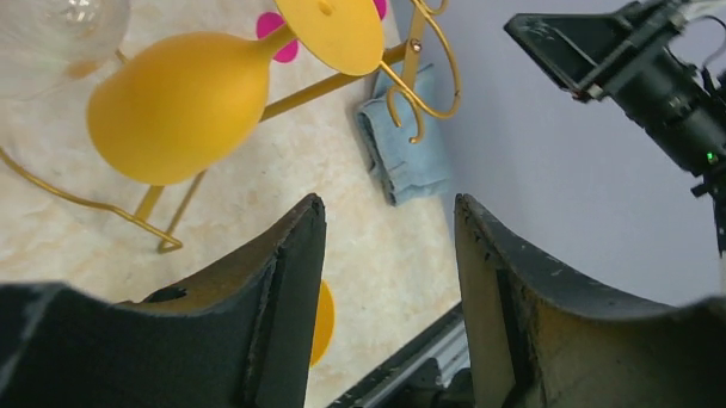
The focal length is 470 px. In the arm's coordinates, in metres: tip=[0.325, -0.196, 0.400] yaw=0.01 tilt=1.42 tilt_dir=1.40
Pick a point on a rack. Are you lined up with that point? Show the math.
Rack: pixel (412, 56)
Spot straight below the gripper: (34, 306)
Gap right in the image ≈ 0.077 m
Gap up in the image ≈ 0.128 m
Image right, in the arm's axes = (cos(yaw), sin(yaw)) = (cos(0.01), sin(0.01)) = (1.000, 0.010)
Image up, in the arm's axes = (-sin(yaw), cos(yaw)) = (-0.010, 1.000)
Move = gap right × image right + gap up × image up = 0.077 × (1.000, 0.010) + 0.128 × (-0.010, 1.000) = (0.076, 0.129) m
Target = tip + move = (0.325, -0.196) + (0.076, 0.129) = (0.401, -0.067) m
Length of the move = √(0.076² + 0.129²) = 0.150 m
Lined up (within 0.02 m)? 0.150 ≥ 0.02, so no
